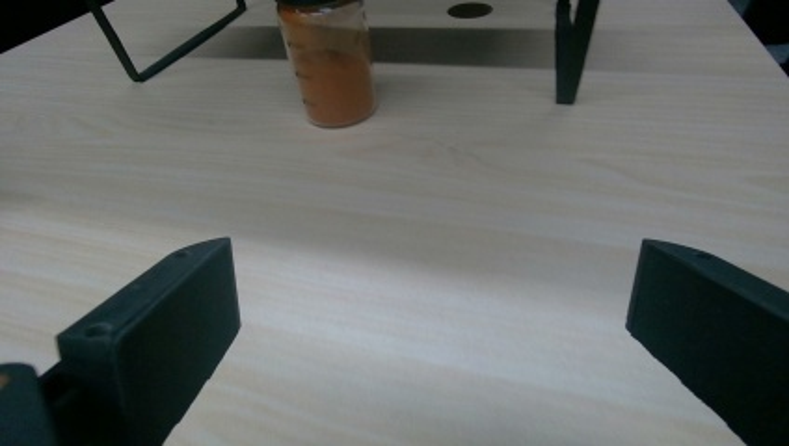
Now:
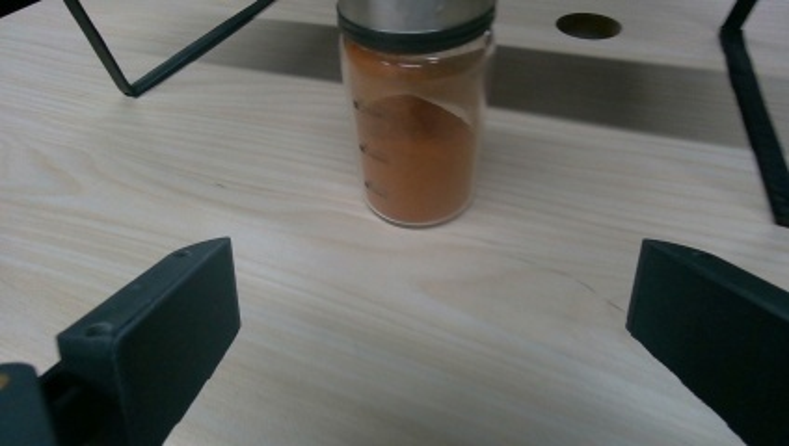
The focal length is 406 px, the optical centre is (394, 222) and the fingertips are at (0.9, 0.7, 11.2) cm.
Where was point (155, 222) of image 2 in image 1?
[167, 145]
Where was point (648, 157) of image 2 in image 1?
[490, 79]
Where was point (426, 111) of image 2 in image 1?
[331, 43]
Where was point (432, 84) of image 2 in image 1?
[332, 26]
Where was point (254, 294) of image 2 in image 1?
[237, 170]
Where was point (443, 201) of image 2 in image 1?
[352, 106]
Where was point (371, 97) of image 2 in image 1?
[296, 38]
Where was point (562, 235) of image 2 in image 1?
[428, 121]
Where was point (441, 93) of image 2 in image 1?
[339, 31]
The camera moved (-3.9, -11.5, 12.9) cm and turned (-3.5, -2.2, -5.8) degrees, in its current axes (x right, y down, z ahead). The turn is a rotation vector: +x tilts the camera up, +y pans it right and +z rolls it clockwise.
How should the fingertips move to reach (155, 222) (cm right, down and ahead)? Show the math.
In image 1: (167, 145)
Lens distortion: small
Corrected for the turn = (167, 145) rotated by (3.5, 2.2, 5.8) degrees = (194, 99)
Shift in y = 99 - 222 = -123 px
Pixels from centre = 99 - 222 = -123 px
Depth = (focal length · move down - pixels from centre · move ahead) / shift = (406 · (-11.5) - (-123) · 12.9) / (-123) = (-4669 - (-1586.7)) / (-123) = -3082.3 / (-123) = 25.1 cm
Right of the camera = (x - centre x) · depth / focal length = (155 - 394) · 25.1 / 406 = -14.8 cm
Down from the camera = (y - centre y) · depth / focal length = (222 - 222) · 25.1 / 406 = 0.0 cm
Offset = (right, down, depth) - fingertips = (-14.8, 0.0, 25.1) - (0.9, 0.7, 11.2) = (-15.7, -0.7, 13.9) cm
If I closed now, would that point be between the fingertips? no
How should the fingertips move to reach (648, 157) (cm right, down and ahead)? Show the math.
In image 1: (490, 79)
Lens distortion: small
Corrected for the turn = (490, 79) rotated by (3.5, 2.2, 5.8) degrees = (525, 61)
Shift in x = 525 - 648 = -123 px
Pixels from centre = 525 - 394 = 131 px
Depth = (focal length · move right - pixels from centre · move ahead) / shift = (406 · (-3.9) - 131 · 12.9) / (-123) = (-1583.4 - 1689.9) / (-123) = -3273.3 / (-123) = 26.6 cm
Right of the camera ≈ 16.8 cm
Down from the camera ≈ -4.4 cm
Offset = (right, down, depth) - fingertips = (16.8, -4.4, 26.6) - (0.9, 0.7, 11.2) = (15.9, -5.1, 15.4) cm
If I closed now, would that point be between the fingertips? no
